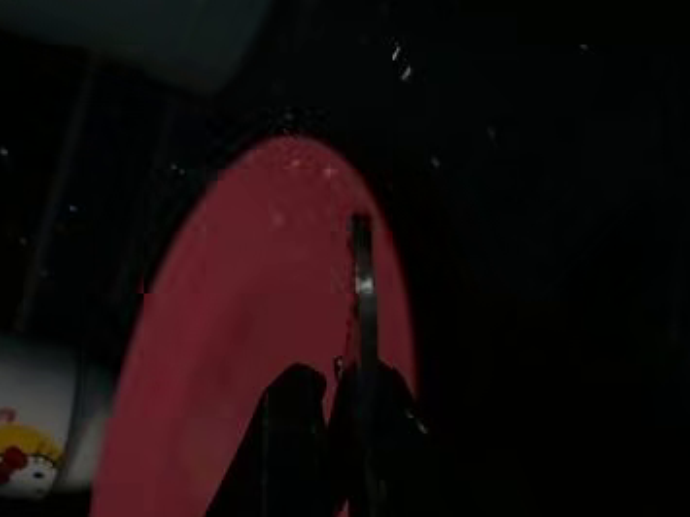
In this photo, does the surface at (x=232, y=224) lie less than 50 cm from the point the shot was taken from? True or false? true
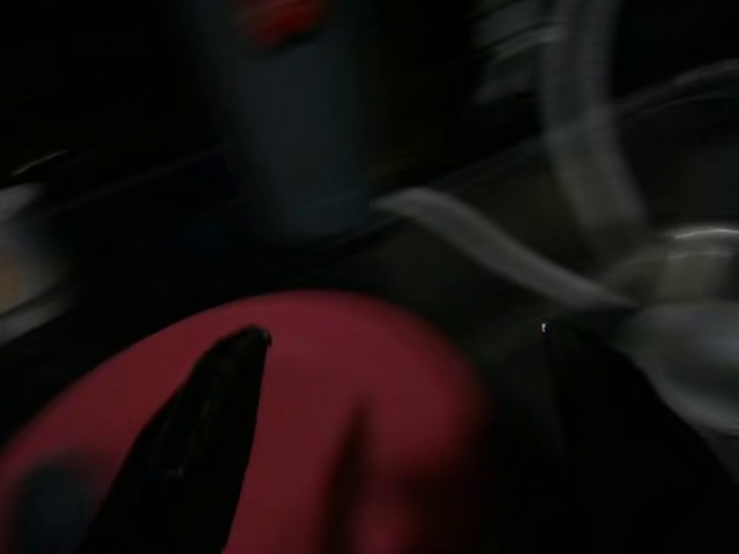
In this photo, does the surface at (x=353, y=447) lie less than 40 cm from the point the shot was taken from? True or false? true
